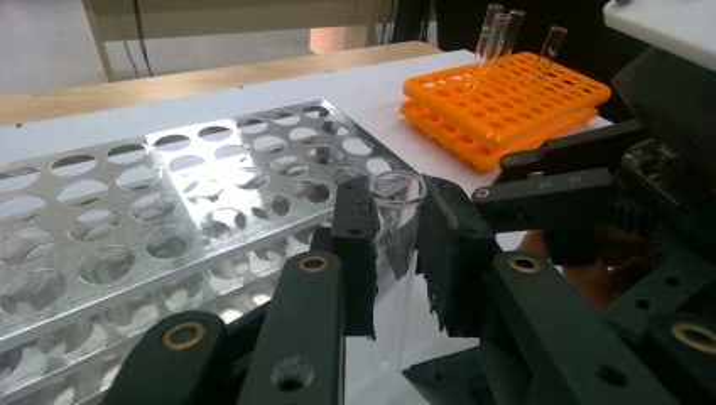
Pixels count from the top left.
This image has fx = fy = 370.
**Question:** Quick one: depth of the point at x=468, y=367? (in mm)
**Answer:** ~117 mm.

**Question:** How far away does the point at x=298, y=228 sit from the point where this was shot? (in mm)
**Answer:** ~173 mm.

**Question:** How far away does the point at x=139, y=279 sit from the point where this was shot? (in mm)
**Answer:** ~139 mm.

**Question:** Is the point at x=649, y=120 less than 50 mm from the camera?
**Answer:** No.

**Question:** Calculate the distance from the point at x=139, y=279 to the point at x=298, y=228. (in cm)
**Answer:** ~6.7 cm.

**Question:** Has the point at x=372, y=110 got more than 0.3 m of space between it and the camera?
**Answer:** Yes.

